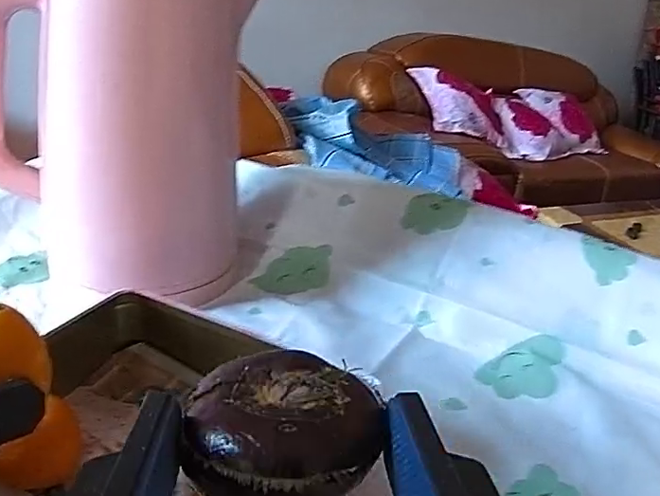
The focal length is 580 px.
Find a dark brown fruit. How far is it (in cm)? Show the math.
Position in the image: (284, 432)
Endpoints: (184, 436), (385, 436)
Span in the image = 385 - 184 = 201 px
True span ≈ 4.0 cm
Depth = focal length · true span / span in the image = 580 · 4.0 / 201 = 11.5 cm
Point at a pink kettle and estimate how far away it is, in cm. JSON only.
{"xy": [132, 189], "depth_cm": 34.0}
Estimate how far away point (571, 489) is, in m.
0.246
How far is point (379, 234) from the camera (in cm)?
42.0
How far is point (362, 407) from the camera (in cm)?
11.3
